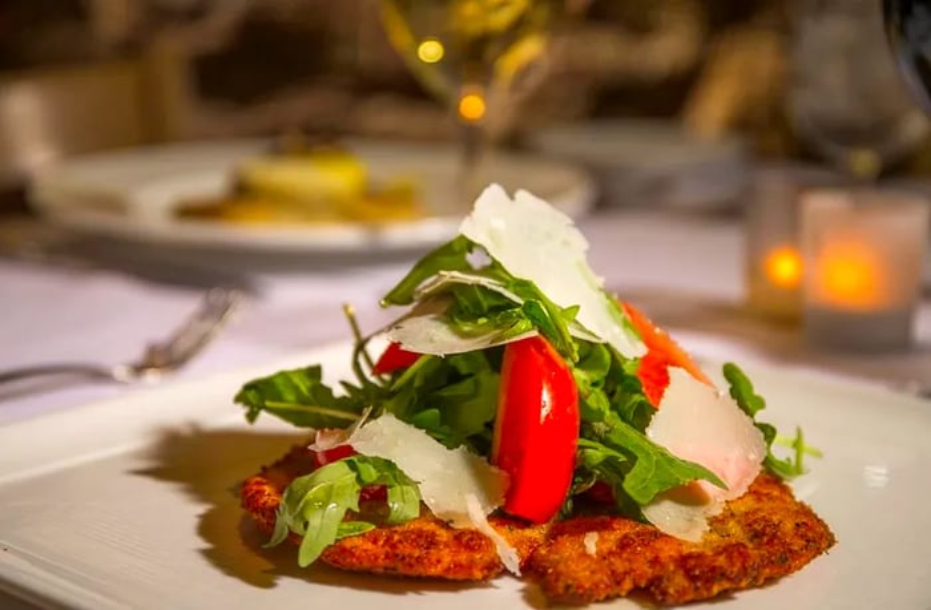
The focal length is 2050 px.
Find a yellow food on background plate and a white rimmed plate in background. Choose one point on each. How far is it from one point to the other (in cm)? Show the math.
Yellow food on background plate: pixel (307, 193), depth ≈ 106.9 cm
White rimmed plate in background: pixel (206, 172), depth ≈ 115.7 cm
Difference across the image ≈ 6.6 cm
Depth difference = 115.7 - 106.9 = 8.8 cm
Distance = √(difference across the image² + depth difference²) = √(6.6² + 8.8²) = 11.0 cm
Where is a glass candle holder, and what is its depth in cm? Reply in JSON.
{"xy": [778, 238], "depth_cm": 87.5}
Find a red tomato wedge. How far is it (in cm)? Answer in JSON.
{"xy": [536, 428], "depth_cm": 57.5}
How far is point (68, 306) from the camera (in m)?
0.922
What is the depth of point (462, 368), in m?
0.603
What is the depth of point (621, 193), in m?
1.205
